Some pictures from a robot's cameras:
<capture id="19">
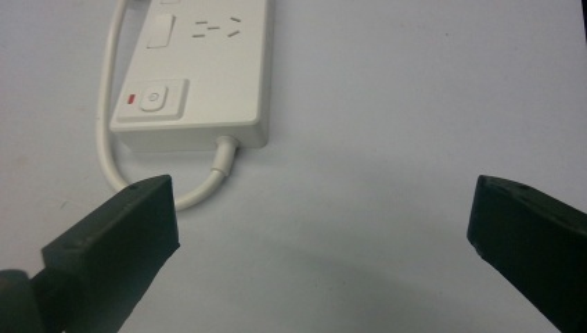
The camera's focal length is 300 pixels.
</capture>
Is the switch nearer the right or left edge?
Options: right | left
left
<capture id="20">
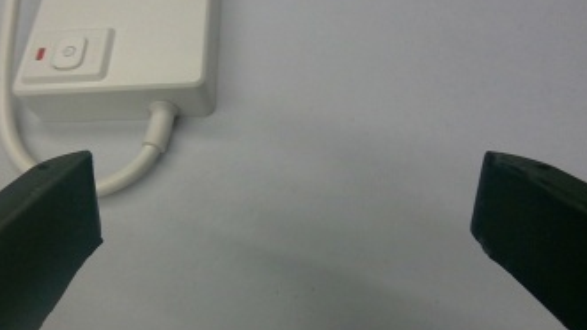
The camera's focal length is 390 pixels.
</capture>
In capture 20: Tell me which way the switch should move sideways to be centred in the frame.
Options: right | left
right
